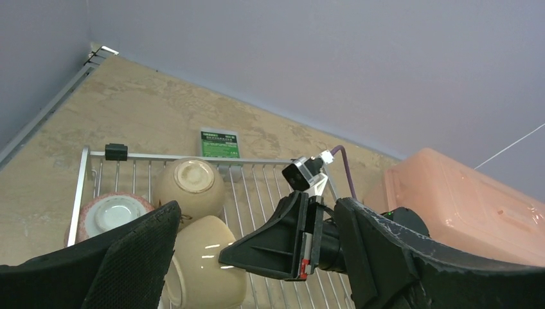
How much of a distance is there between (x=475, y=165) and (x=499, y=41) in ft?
1.482

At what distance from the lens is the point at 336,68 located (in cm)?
68.1

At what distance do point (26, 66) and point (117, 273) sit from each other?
1.871ft

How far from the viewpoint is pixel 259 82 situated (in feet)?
2.351

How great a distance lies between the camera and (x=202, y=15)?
0.602m

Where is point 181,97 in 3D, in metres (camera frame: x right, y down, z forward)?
(-0.226, -0.142, 0.655)

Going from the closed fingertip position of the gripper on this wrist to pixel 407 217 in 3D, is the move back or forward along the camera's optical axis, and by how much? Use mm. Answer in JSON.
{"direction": "forward", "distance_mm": 153}

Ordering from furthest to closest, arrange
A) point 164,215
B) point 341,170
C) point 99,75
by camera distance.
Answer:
point 341,170 > point 99,75 > point 164,215

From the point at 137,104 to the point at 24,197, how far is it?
26.6 centimetres

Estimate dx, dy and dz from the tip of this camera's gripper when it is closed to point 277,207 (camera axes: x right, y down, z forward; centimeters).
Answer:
(0.9, 4.0, 21.0)

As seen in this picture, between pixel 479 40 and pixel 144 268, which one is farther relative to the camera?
pixel 479 40

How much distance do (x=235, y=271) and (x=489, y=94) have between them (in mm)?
793

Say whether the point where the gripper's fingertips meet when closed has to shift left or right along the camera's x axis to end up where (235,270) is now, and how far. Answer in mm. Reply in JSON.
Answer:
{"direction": "left", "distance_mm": 36}

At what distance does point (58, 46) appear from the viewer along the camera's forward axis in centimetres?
53.6

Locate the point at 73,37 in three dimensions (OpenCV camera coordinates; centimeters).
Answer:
(-42.8, -25.3, 57.5)

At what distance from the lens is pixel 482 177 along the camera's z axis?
22.12 inches

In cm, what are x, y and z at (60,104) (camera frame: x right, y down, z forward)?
(-42.0, -10.2, 53.1)

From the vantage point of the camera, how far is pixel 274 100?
2.478ft

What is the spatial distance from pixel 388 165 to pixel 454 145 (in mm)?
230

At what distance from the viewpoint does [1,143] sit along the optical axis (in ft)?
1.467

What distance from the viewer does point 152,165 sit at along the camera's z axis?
51.4 cm

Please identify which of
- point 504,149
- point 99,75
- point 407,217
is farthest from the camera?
point 504,149

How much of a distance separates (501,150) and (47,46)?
1.207m

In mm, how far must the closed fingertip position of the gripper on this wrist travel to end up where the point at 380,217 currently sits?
62

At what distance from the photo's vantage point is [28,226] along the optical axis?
0.381 metres

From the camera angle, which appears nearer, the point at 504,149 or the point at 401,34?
the point at 401,34

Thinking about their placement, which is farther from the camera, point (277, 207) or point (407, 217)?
point (277, 207)
